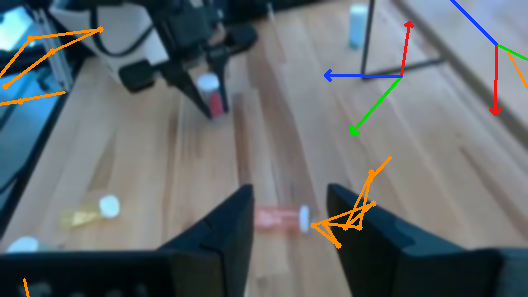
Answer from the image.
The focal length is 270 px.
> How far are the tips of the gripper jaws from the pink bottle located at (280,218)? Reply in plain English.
Something like 7.7 inches.
